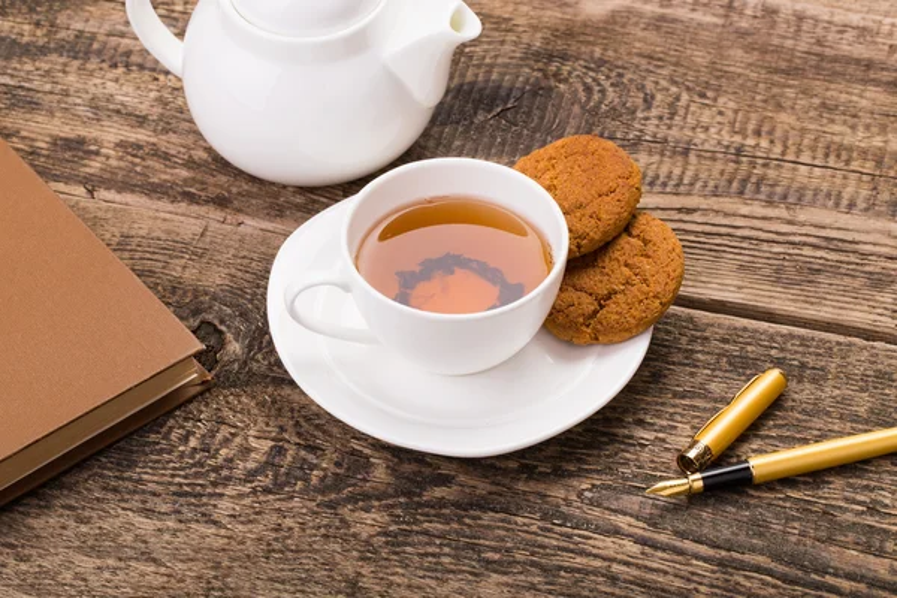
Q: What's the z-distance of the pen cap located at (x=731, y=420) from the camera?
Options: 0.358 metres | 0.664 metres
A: 0.664 metres
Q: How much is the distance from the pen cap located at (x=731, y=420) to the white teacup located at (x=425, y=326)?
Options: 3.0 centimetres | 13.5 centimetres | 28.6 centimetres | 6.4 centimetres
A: 13.5 centimetres
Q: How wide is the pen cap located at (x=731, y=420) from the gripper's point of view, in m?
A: 0.012 metres.
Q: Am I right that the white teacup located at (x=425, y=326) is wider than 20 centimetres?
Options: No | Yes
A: No
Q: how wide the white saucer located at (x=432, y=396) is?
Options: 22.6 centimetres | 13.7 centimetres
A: 13.7 centimetres
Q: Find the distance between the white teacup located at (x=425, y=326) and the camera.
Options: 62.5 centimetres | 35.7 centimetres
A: 62.5 centimetres
